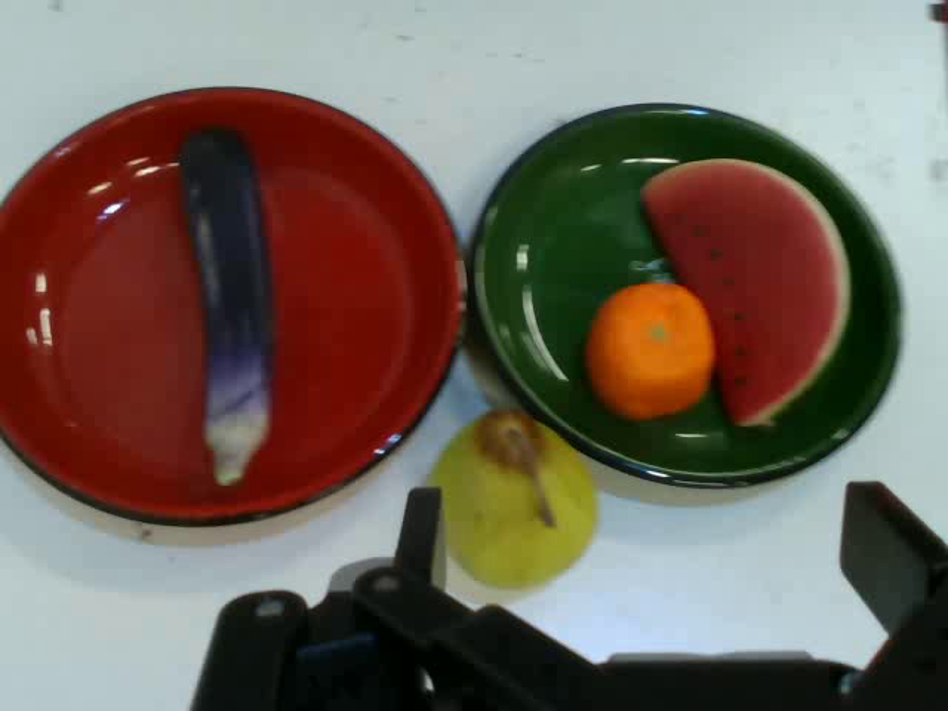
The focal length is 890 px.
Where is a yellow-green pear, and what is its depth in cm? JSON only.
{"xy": [514, 504], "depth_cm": 36.7}
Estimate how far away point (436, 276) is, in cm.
46.7
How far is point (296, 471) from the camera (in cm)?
43.2
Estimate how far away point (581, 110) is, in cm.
54.2
